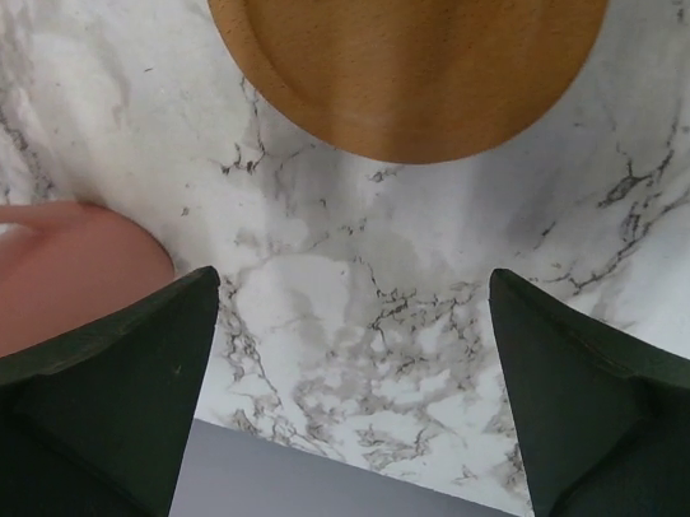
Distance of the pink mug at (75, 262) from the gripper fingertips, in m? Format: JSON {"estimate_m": 0.105}
